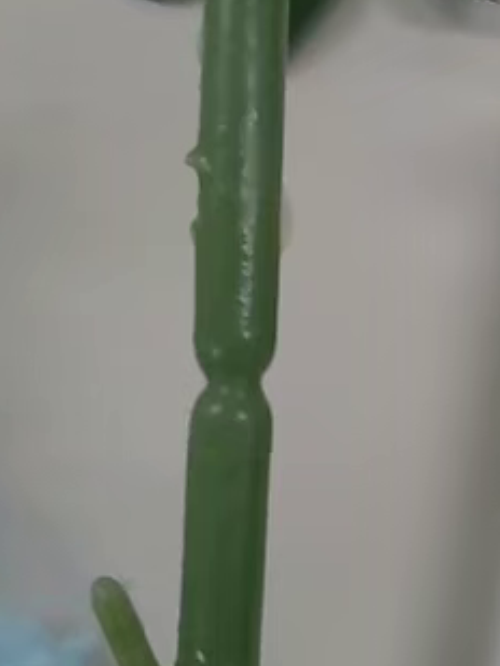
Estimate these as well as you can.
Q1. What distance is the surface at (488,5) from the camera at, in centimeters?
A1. 31.3

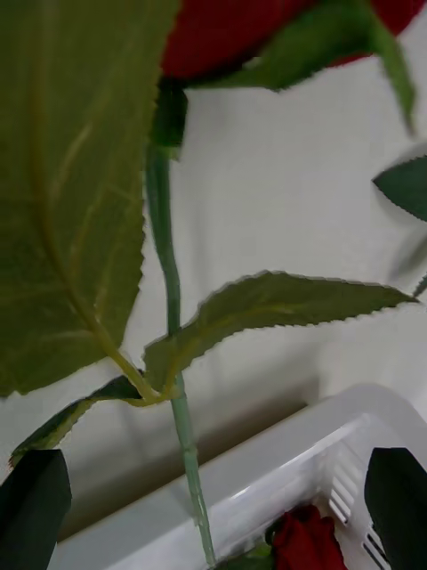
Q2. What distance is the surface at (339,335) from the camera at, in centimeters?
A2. 21.4

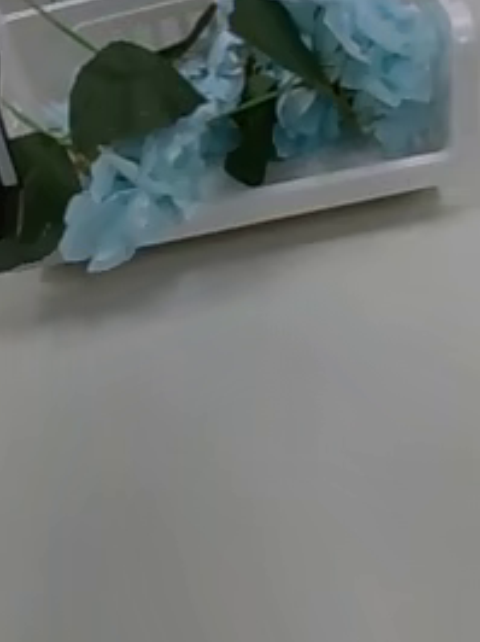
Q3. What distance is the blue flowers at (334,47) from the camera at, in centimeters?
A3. 68.4

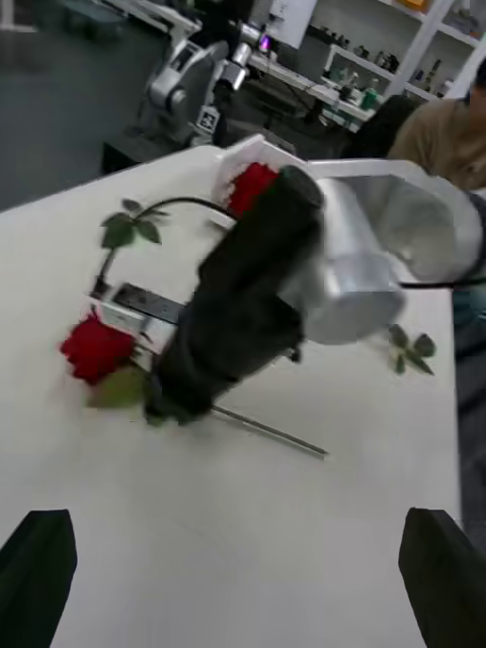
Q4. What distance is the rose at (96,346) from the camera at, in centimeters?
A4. 39.3

